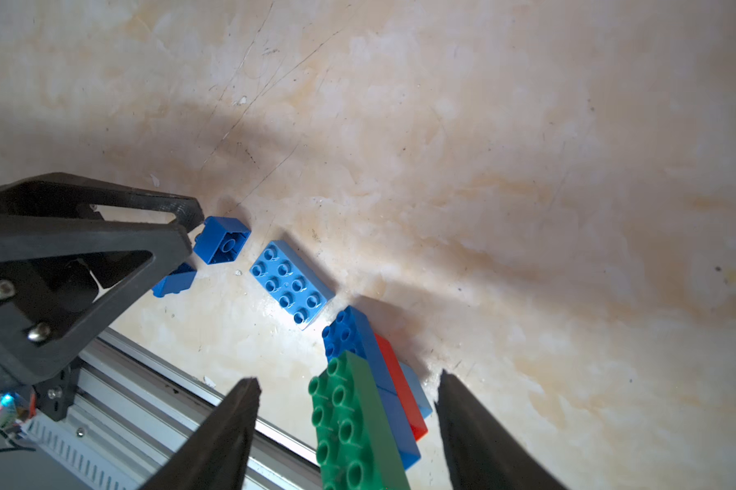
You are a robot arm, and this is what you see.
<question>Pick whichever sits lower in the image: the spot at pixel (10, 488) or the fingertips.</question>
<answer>The spot at pixel (10, 488).</answer>
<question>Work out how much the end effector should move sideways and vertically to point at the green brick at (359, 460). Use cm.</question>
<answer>0.6 centimetres right, 4.1 centimetres down.</answer>
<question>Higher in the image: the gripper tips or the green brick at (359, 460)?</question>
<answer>The gripper tips.</answer>
